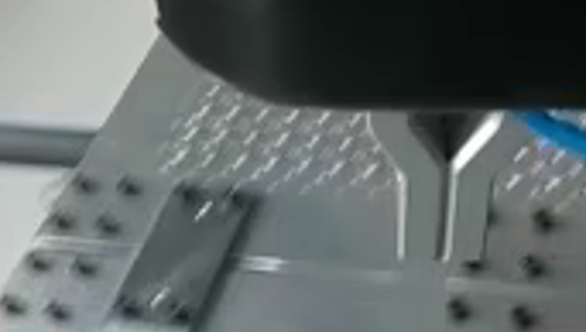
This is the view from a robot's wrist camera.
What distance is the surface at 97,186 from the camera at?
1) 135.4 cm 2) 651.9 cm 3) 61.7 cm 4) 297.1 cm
3
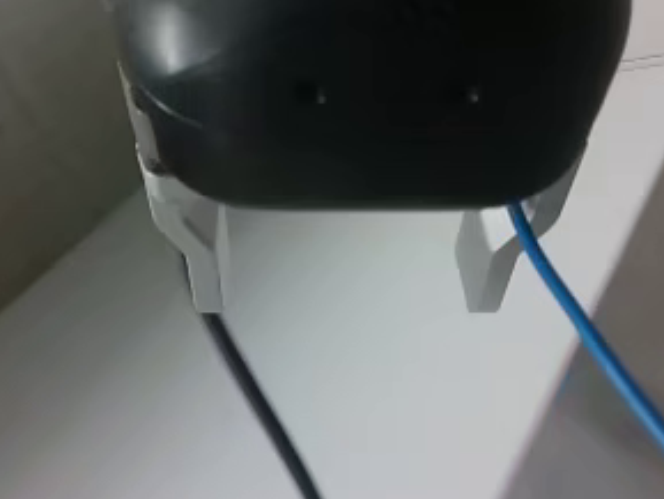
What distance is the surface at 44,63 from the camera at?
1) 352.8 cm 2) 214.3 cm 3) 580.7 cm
2
